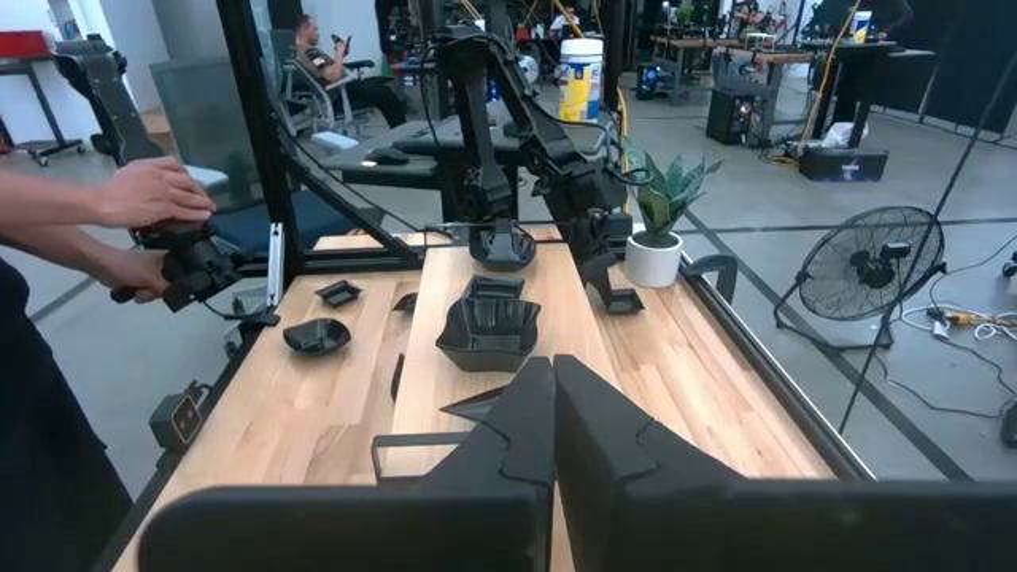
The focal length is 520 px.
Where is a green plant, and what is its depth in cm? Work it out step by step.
Pixel: (672, 189)
Opposite edges: (650, 247), (669, 166)
Apparent span = sqrt((669 - 650)^2 + (247 - 166)^2) = 83 px
Actual span: about 14.2 cm
Depth = focal length * actual span / apparent span = 520 * 14.2 / 83 = 89.0 cm
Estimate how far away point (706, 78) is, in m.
6.06
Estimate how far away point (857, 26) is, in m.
3.64
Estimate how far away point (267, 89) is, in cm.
81.3
